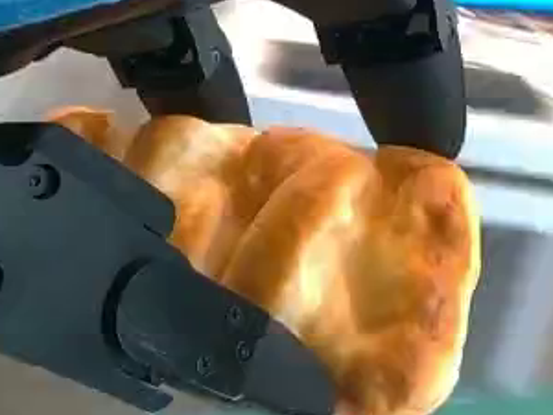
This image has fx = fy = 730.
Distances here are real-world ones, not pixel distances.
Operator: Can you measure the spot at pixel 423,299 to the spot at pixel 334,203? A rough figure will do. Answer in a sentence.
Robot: The 3D distance between the spot at pixel 423,299 and the spot at pixel 334,203 comes to 1 inch.
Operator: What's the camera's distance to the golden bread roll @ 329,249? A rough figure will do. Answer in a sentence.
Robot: From where the picture was taken, the golden bread roll @ 329,249 is about 5 inches away.
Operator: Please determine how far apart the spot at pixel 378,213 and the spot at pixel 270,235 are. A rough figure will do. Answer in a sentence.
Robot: The distance separating the spot at pixel 378,213 and the spot at pixel 270,235 is roughly 1 inch.
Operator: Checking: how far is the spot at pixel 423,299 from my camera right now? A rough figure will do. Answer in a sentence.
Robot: Looking through the camera, the spot at pixel 423,299 is about 5 inches away.
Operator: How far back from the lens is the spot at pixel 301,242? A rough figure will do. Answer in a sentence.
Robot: The estimated depth of the spot at pixel 301,242 from the camera is 5 inches.
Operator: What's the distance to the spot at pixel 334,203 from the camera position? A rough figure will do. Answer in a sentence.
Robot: The spot at pixel 334,203 appears at a camera distance of 5 inches.
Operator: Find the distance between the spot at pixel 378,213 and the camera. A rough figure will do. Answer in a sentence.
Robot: The distance between the camera and the spot at pixel 378,213 comes out to 6 inches.
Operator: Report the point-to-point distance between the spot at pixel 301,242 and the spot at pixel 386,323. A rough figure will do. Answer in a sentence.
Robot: Measured in 3D, the distance from the spot at pixel 301,242 to the spot at pixel 386,323 is 1 inch.
